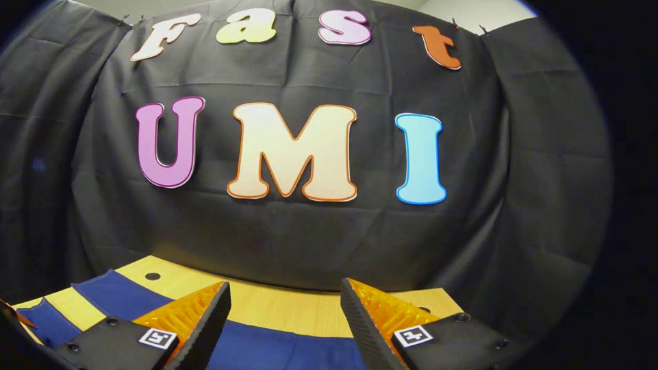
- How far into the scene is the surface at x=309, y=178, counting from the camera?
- 57.5 centimetres
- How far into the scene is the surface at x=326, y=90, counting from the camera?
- 58.0 centimetres
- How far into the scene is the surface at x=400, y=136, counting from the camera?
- 61.3 centimetres
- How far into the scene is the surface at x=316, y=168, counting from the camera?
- 57.3 centimetres
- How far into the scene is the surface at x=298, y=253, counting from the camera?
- 59.3 centimetres
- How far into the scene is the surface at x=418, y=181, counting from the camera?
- 61.9 centimetres
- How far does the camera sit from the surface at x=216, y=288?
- 11.4 centimetres
